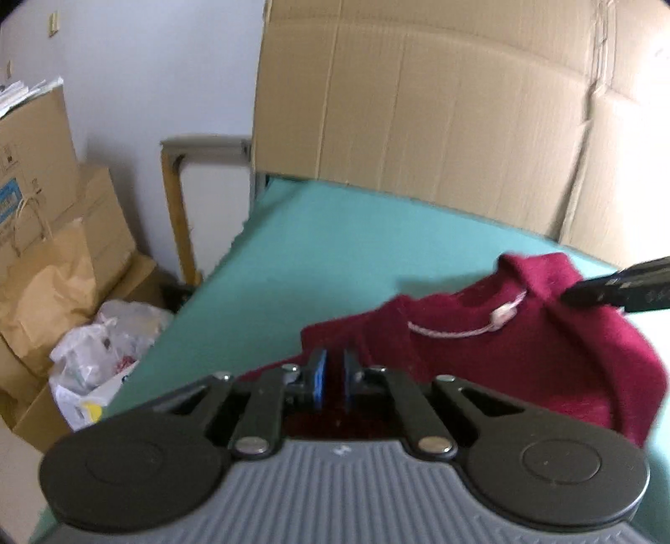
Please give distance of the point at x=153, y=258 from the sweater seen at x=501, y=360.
Around 80.8 cm
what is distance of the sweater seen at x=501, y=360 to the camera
Around 17.0 cm
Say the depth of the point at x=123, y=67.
Around 42.1 cm
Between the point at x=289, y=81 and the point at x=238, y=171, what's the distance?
Around 21.1 cm
